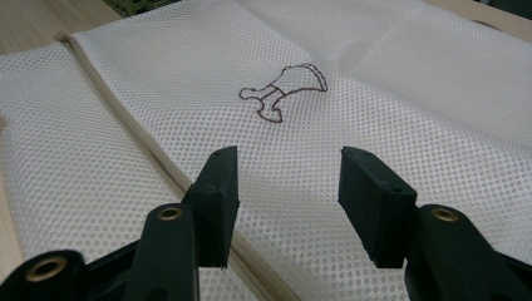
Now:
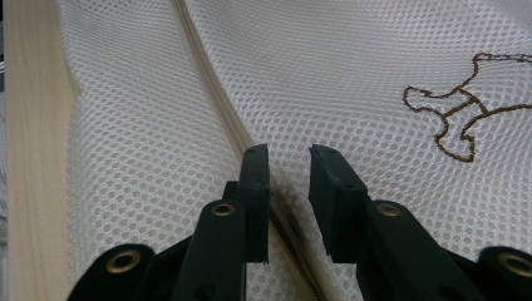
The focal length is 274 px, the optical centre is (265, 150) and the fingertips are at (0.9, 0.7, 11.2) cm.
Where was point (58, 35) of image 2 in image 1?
out of view
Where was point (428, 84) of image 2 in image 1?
[253, 85]
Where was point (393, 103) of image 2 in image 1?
[232, 97]
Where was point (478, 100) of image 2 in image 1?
[279, 89]
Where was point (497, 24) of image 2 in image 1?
[292, 50]
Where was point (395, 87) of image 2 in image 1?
[233, 88]
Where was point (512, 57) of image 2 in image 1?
[302, 66]
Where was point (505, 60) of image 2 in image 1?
[297, 68]
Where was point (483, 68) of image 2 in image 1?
[285, 73]
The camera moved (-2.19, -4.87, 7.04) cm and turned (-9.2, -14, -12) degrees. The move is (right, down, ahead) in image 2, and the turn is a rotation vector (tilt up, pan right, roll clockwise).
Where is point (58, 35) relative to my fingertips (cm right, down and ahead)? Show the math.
Same point in image 1: out of view, so can't triangulate
Depth by eye ≈ 18.9 cm
Right of the camera ≈ -14.5 cm
Down from the camera ≈ -8.0 cm
From the fingertips = (right, down, depth) − fingertips = (-14.5, -8.0, 18.9) − (0.9, 0.7, 11.2) = (-15.4, -8.7, 7.7) cm
Is that point where the fingertips would close? no
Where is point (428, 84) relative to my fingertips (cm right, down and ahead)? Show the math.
Same point in image 1: (253, 85)
Lens distortion: small
Without the rotation = (253, 85) rotated by (9.2, 14, 12) degrees = (342, 40)
Shift in x = 342 − 428 = -86 px
Pixels from centre = 342 − 265 = 77 px
Depth = (focal length × move right − pixels from centre × move ahead) ÷ shift = (274 × (-2.19) − 77 × 7.04) ÷ (-86) = (-600.06 − 542.08) ÷ (-86) = -1142.14 ÷ (-86) = 13.3 cm
Right of the camera = (x − centre x) × depth ÷ focal length = (428 − 265) × 13.3 ÷ 274 = 7.9 cm
Down from the camera = (y − centre y) × depth ÷ focal length = (84 − 150) × 13.3 ÷ 274 = -3.2 cm
From the fingertips = (right, down, depth) − fingertips = (7.9, -3.2, 13.3) − (0.9, 0.7, 11.2) = (7.0, -3.9, 2.1) cm
Is that point where the fingertips would close? no
